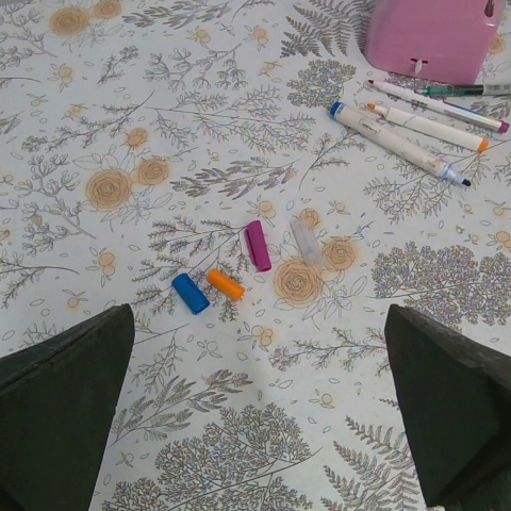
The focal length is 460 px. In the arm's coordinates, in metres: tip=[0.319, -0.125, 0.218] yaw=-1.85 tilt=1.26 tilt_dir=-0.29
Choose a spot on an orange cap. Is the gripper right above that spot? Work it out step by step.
Orange cap: pixel (228, 286)
Going straight down, the gripper lands at: (256, 390)
Gap right in the picture ≈ -0.022 m
Gap up in the picture ≈ 0.077 m
Picture right, in the arm's axes = (cos(yaw), sin(yaw)) = (cos(-1.85), sin(-1.85)) = (-0.276, -0.961)
Picture up, in the arm's axes = (-sin(yaw), cos(yaw)) = (0.961, -0.276)
Move = gap right × picture right + gap up × picture up = -0.022 × (-0.276, -0.961) + 0.077 × (0.961, -0.276) = (0.080, 0.000) m
Target = tip + move = (0.319, -0.125) + (0.080, 0.000) = (0.399, -0.125) m
Length of the move = √(0.080² + 0.000²) = 0.080 m
Lined up (within 0.02 m)? 0.080 ≥ 0.02, so no
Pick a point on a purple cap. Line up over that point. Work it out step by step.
Purple cap: pixel (256, 240)
Going straight down, the gripper lands at: (256, 390)
Gap right in the picture ≈ -0.001 m
Gap up in the picture ≈ 0.115 m
Picture right, in the arm's axes = (cos(yaw), sin(yaw)) = (cos(-1.85), sin(-1.85)) = (-0.276, -0.961)
Picture up, in the arm's axes = (-sin(yaw), cos(yaw)) = (0.961, -0.276)
Move = gap right × picture right + gap up × picture up = -0.001 × (-0.276, -0.961) + 0.115 × (0.961, -0.276) = (0.111, -0.031) m
Target = tip + move = (0.319, -0.125) + (0.111, -0.031) = (0.430, -0.156) m
Length of the move = √(0.111² + (-0.031)²) = 0.115 m
Lined up already (within 0.02 m)? 0.115 ≥ 0.02, so no
